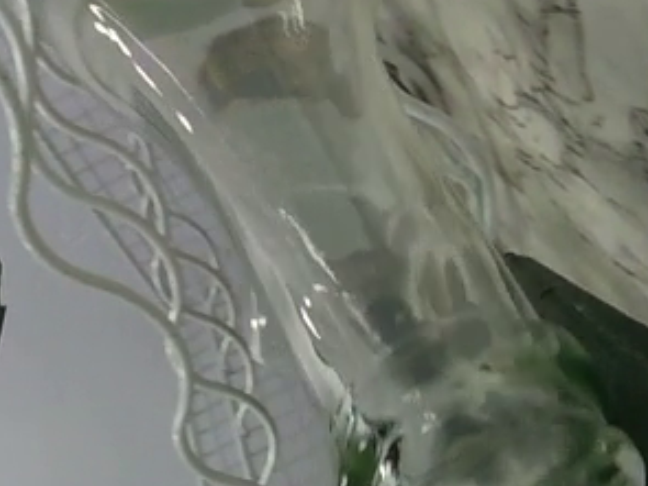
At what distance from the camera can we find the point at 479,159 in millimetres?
259

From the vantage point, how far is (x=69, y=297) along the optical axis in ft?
1.92

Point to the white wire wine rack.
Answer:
[179, 341]

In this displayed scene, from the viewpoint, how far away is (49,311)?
0.59 meters

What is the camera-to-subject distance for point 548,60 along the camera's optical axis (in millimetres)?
158

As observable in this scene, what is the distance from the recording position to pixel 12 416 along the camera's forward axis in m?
0.60

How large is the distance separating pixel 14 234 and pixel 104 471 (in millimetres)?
182

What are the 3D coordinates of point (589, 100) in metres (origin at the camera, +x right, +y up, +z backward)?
(0.045, 0.025, -0.148)

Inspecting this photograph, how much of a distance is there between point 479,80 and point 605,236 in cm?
5.5

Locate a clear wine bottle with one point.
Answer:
[299, 139]

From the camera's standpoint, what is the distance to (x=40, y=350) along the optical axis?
593mm

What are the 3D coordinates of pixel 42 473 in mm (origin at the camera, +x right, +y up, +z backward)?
(-199, -163, -615)

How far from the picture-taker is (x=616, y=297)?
198mm

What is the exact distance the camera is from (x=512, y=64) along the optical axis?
0.594 feet
